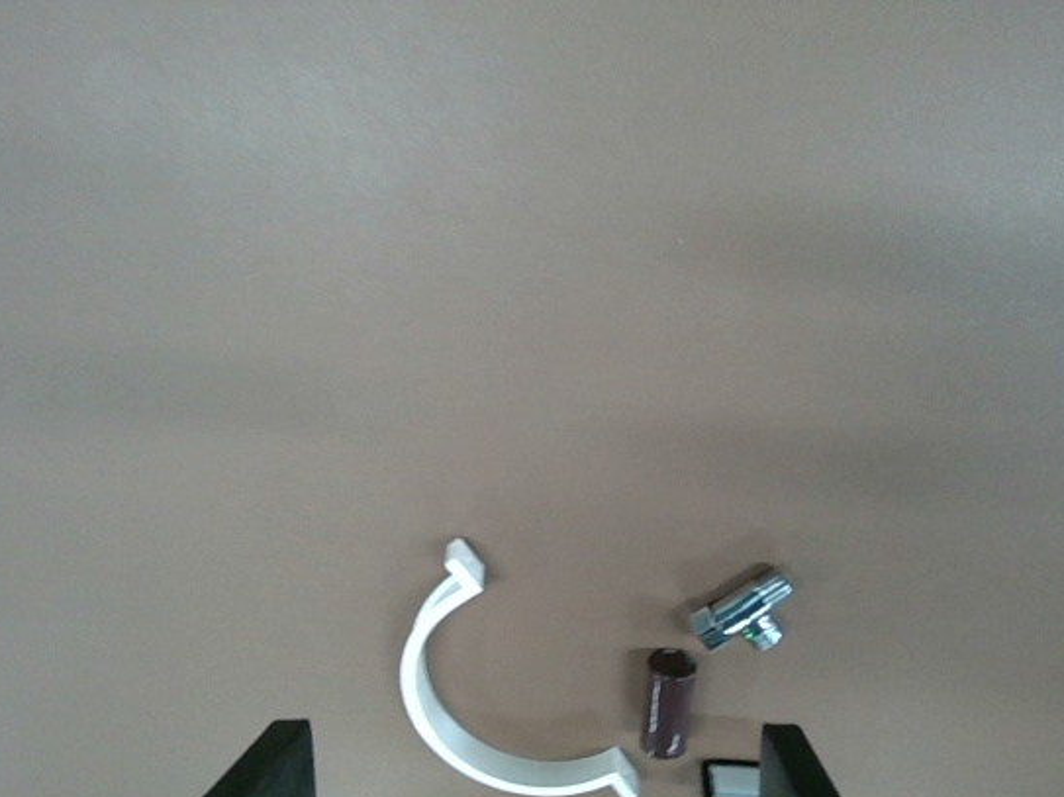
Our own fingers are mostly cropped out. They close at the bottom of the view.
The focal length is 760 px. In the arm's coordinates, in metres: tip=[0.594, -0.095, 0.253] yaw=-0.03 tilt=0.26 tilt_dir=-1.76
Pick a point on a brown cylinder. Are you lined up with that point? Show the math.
Brown cylinder: pixel (671, 670)
Where the gripper would land: (584, 429)
Error right in the image ~ 0.049 m
Error up in the image ~ -0.142 m
Image right, in the arm's axes = (cos(yaw), sin(yaw)) = (cos(-0.03), sin(-0.03)) = (1.000, -0.030)
Image up, in the arm's axes = (-sin(yaw), cos(yaw)) = (0.030, 1.000)
Move = error right * image right + error up * image up = 0.049 * (1.000, -0.030) + (-0.142) * (0.030, 1.000) = (0.045, -0.143) m
New position = tip + move = (0.594, -0.095) + (0.045, -0.143) = (0.639, -0.238) m
Length of the move = sqrt(0.045**2 + (-0.143)**2) = 0.150 m
Lined up (within 0.02 m)? 0.150 >= 0.02, so no
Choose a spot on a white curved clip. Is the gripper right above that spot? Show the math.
White curved clip: pixel (506, 772)
Where the gripper would land: (584, 429)
Error right in the image ~ -0.052 m
Error up in the image ~ -0.224 m
Image right, in the arm's axes = (cos(yaw), sin(yaw)) = (cos(-0.03), sin(-0.03)) = (1.000, -0.030)
Image up, in the arm's axes = (-sin(yaw), cos(yaw)) = (0.030, 1.000)
Move = error right * image right + error up * image up = -0.052 * (1.000, -0.030) + (-0.224) * (0.030, 1.000) = (-0.059, -0.222) m
New position = tip + move = (0.594, -0.095) + (-0.059, -0.222) = (0.535, -0.317) m
Length of the move = sqrt((-0.059)**2 + (-0.222)**2) = 0.230 m
Lined up (within 0.02 m)? 0.230 >= 0.02, so no
